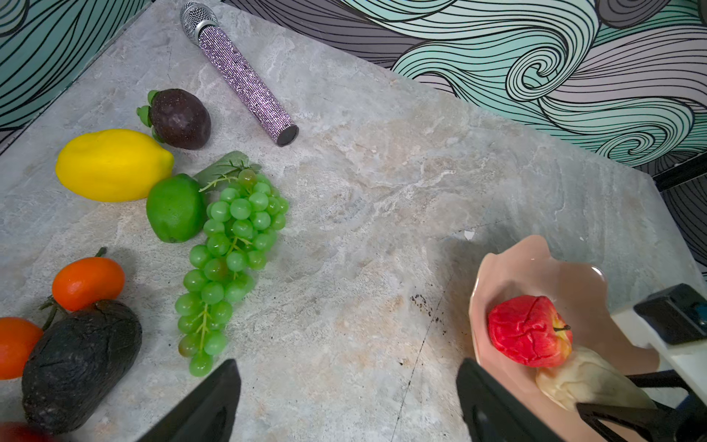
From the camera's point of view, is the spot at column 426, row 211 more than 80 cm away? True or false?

False.

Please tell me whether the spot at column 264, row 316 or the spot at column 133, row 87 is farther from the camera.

The spot at column 133, row 87.

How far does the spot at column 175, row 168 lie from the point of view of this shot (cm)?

Approx. 29.6 cm.

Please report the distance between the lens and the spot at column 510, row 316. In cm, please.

Approx. 27.3 cm.

